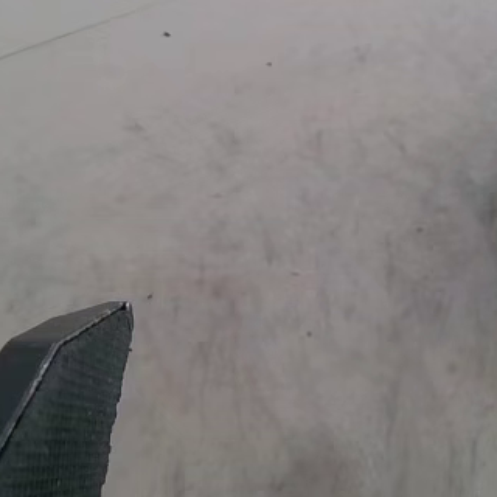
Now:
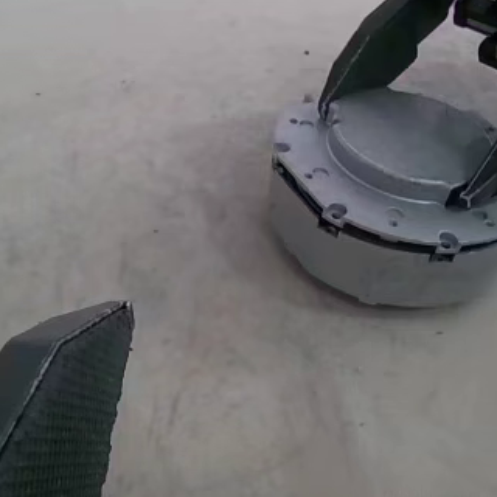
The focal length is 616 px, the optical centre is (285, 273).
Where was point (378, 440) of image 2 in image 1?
out of view
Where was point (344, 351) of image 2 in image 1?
out of view
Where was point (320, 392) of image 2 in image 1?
out of view
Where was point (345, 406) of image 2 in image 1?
out of view
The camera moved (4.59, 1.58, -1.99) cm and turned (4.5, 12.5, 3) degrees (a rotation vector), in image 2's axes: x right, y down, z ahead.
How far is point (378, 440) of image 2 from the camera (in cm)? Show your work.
In image 1: out of view, so can't triangulate
Depth by eye ≈ 17.3 cm
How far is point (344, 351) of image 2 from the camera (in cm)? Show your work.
In image 1: out of view, so can't triangulate
Depth by eye ≈ 19.4 cm
